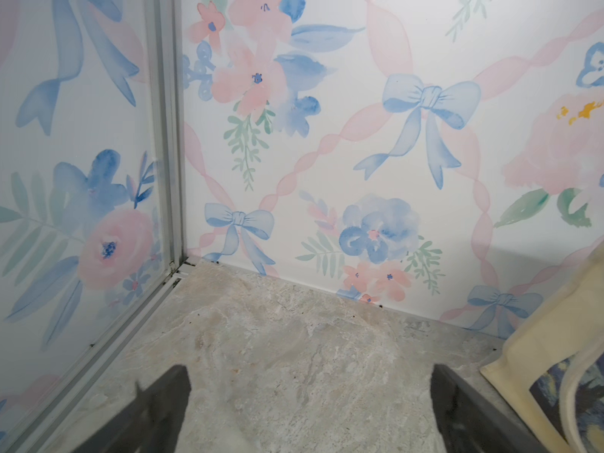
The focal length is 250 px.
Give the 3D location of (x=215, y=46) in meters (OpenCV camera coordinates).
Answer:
(-0.129, -0.254, 0.392)

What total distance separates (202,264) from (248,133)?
0.261 meters

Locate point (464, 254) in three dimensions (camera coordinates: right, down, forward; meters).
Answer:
(0.318, 0.051, 0.481)

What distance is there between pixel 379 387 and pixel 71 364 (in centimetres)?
44.4

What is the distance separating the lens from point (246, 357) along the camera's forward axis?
377 mm

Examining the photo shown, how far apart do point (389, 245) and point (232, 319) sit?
317 millimetres

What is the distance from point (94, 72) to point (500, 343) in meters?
0.781

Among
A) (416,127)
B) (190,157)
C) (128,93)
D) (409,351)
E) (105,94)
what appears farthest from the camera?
(190,157)

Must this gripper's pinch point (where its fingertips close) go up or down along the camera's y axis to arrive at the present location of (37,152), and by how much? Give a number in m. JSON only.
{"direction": "up", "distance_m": 0.122}

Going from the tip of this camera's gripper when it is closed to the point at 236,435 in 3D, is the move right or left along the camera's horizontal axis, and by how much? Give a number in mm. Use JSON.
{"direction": "left", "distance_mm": 80}

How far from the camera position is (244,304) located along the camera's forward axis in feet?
1.496

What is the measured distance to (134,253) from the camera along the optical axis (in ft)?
1.464

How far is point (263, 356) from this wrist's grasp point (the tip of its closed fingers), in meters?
0.322

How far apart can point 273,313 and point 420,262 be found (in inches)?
11.97

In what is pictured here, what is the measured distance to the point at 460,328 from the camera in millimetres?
515

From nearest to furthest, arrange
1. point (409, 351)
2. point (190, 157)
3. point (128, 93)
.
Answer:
point (128, 93) → point (409, 351) → point (190, 157)

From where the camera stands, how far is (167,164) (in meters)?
0.455

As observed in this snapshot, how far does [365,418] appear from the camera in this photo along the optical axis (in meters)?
0.335

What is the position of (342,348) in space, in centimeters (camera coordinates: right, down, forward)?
(6.8, 19.1, 41.9)

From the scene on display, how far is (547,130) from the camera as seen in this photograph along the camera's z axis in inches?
14.91

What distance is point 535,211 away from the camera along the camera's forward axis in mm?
430

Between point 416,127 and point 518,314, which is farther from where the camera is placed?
point 518,314

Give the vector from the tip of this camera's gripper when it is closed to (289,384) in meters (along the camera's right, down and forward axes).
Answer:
(-0.021, 0.157, 0.260)

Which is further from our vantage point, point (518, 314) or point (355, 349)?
point (518, 314)

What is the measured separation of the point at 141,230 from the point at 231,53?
311 millimetres

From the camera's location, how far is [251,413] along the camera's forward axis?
0.317m

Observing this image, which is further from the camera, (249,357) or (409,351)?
(409,351)
